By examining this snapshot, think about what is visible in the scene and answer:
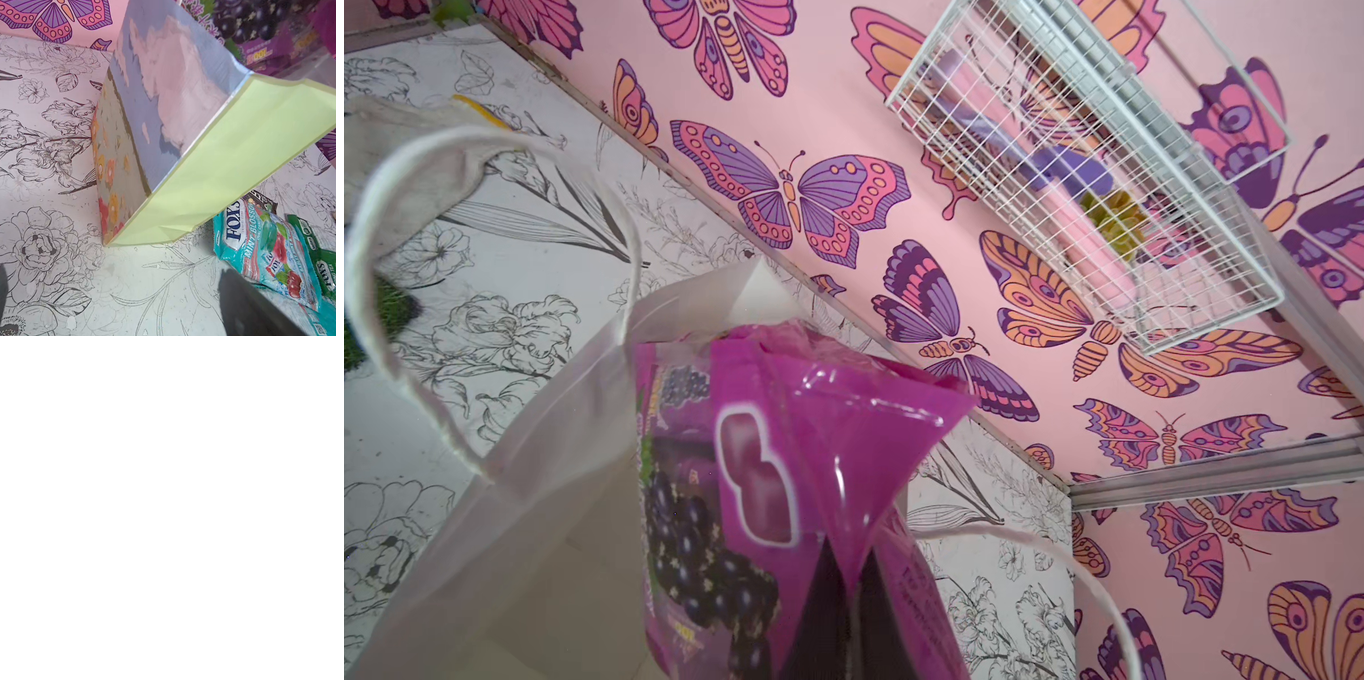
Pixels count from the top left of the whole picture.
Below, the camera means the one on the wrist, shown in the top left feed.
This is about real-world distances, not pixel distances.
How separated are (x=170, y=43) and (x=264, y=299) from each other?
0.524ft

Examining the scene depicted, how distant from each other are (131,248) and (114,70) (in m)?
0.226

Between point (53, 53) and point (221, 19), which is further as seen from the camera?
point (53, 53)

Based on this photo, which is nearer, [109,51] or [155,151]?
[155,151]

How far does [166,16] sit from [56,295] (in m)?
0.290

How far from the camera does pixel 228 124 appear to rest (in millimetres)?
160

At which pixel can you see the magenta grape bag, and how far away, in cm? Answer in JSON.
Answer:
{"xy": [255, 3], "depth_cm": 19.0}

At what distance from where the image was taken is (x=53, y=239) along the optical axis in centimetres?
28.7

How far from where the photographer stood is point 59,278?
0.269 m

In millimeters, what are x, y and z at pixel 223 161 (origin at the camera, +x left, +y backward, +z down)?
(-41, -202, -5)

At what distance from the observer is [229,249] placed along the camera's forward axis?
0.381 metres

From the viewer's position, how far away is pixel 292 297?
39.1 cm

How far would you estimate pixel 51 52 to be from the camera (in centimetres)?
46.9

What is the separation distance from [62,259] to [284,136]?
26.5cm

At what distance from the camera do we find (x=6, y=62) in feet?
1.292

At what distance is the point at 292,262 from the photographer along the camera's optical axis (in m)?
0.422

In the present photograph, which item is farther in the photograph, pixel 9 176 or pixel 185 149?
pixel 9 176

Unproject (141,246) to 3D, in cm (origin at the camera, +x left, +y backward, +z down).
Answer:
(4.1, -34.4, 10.4)
